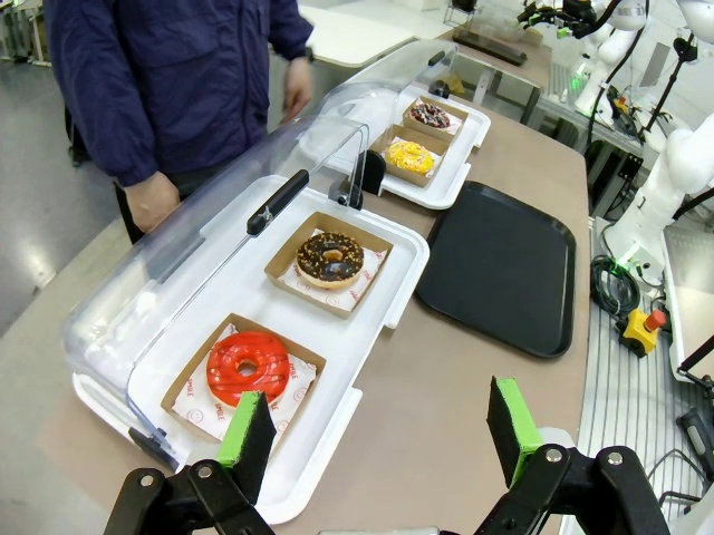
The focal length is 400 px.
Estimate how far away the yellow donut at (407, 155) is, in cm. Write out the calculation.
Actual span ≈ 8.9 cm
Opposite edges: (387, 150), (433, 161)
Span in pixels = √((433 - 387)² + (161 - 150)²) = 47 px
Depth = focal length · actual span / span in pixels = 400 · 8.9 / 47 = 75.7 cm
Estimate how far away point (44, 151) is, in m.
1.93
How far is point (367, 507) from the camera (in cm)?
37.6
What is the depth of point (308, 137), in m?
0.48
